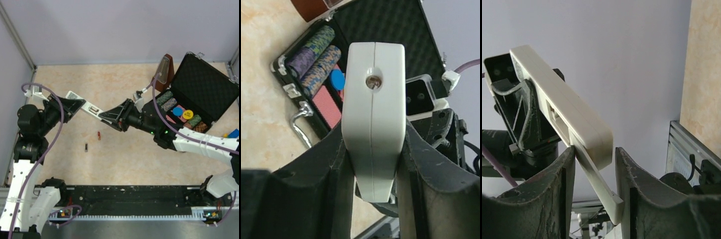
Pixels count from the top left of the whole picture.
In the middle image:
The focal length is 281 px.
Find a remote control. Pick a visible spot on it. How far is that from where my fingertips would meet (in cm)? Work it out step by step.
Where the fingertips would meet: at (374, 122), depth ≈ 14.9 cm
Remote control: at (376, 99), depth ≈ 9.3 cm
Ahead = object depth − fingertip depth = 9.3 − 14.9 = -5.6 cm
Right of the fingertips ≈ 0.1 cm
Down from the fingertips ≈ -1.5 cm
Total distance = √(ahead² + right² + down²) = √((-5.6)² + 0.1² + (-1.5)²) = 5.8 cm
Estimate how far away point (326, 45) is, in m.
0.608
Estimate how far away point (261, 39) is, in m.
0.504
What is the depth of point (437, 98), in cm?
32.7
